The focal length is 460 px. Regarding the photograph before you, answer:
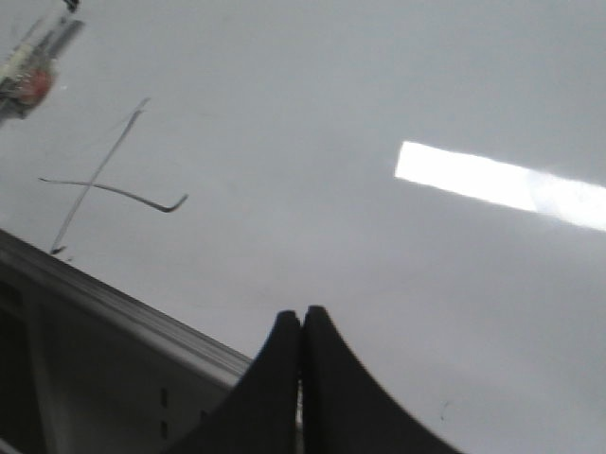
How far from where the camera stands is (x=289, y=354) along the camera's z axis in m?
0.090

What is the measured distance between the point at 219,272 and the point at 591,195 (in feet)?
0.709

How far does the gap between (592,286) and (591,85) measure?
11.8 cm

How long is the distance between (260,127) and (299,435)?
0.723 ft

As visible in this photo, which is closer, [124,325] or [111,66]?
[124,325]

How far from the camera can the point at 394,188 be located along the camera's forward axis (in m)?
0.279

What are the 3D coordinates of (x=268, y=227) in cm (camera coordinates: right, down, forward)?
(-2.4, 0.7, 29.0)

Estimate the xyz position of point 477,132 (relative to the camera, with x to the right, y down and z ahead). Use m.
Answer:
(0.102, -0.050, 0.278)

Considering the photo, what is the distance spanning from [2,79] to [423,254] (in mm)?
331

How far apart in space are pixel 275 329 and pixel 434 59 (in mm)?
252

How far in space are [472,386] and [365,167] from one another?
0.445 ft

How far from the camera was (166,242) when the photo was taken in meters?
0.302

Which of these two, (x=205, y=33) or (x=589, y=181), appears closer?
(x=589, y=181)

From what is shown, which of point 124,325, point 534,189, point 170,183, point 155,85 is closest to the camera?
point 534,189

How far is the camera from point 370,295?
0.859 feet

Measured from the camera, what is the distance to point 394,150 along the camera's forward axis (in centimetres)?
28.7

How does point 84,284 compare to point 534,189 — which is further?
point 84,284

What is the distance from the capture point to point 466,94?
287mm

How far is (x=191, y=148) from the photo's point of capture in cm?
32.2

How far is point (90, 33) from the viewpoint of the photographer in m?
0.380

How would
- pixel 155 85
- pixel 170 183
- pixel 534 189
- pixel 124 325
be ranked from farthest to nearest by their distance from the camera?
pixel 155 85 > pixel 170 183 > pixel 124 325 > pixel 534 189

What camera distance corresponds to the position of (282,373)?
83mm

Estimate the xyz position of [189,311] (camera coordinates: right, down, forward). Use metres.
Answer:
(-0.071, 0.058, 0.283)
